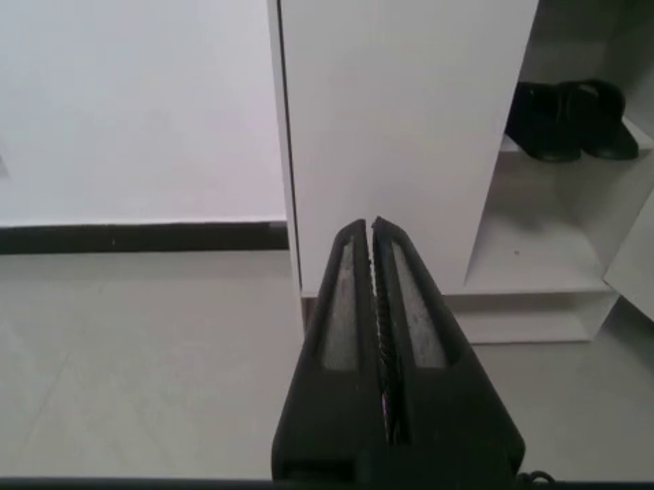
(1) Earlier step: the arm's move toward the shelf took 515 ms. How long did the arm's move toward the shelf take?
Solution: The arm's move toward the shelf took 515 ms.
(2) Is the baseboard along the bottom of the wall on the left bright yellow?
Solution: No, that baseboard is black.
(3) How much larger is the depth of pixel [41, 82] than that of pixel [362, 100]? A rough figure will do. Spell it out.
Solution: twenty centimetres
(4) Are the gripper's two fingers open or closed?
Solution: Closed, or nearly so
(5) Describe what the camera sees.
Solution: A dark gripper points forward from the bottom of the view, over a pale floor. Ahead of it is a white cabinet with shelves showing on the right, one of them holding dark footwear. To the left is a plain white wall with a dark baseboard.
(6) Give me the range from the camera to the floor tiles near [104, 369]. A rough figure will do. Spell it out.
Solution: sixty-three centimetres
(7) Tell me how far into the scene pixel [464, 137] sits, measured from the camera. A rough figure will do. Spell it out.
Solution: forty-three centimetres
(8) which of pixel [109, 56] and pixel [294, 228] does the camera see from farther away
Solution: pixel [109, 56]
